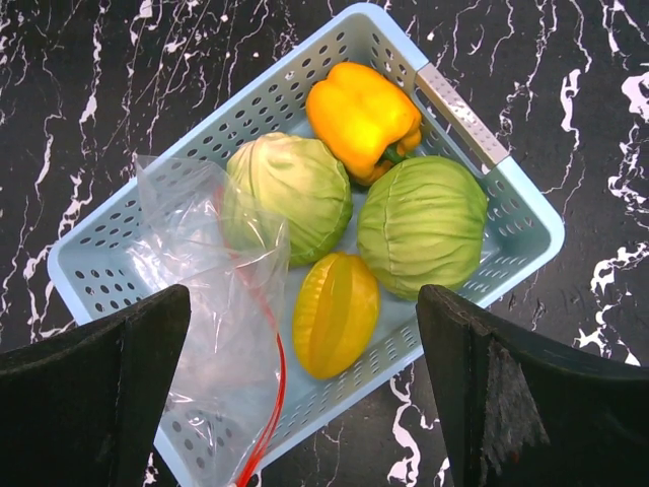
Operator: Compute the depth of the food at (339, 298) in camera coordinates.
Robot: ~289 mm.
Operator: Does the food at (339, 298) measure wider than 30 mm across? Reply YES or NO.
Robot: YES.
Operator: What is the real-world size of the food at (339, 298) at its longest?
Robot: ~94 mm.
Operator: The food at (339, 298) and the bag at (237, 332): distance?
Robot: ~75 mm.
